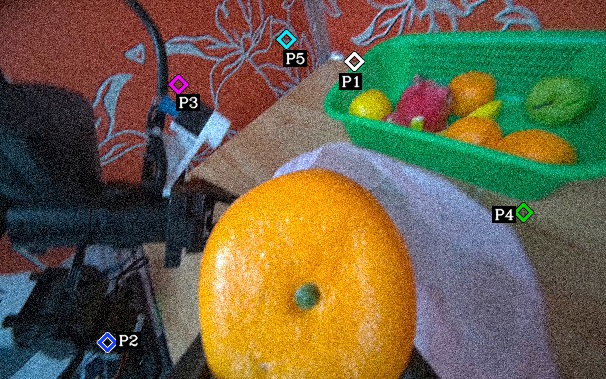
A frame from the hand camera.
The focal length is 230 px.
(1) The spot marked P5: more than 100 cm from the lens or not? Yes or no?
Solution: No.
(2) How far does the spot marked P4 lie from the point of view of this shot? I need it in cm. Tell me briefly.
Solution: Estimated at 30 cm.
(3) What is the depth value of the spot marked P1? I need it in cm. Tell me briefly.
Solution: Around 71 cm.
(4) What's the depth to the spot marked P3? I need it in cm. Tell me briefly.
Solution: 55 cm or so.
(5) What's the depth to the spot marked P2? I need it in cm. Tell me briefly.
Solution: Looks like 33 cm.
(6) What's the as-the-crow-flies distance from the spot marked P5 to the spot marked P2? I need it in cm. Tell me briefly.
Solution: Around 75 cm.
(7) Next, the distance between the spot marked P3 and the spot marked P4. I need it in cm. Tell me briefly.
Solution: Estimated: 69 cm.
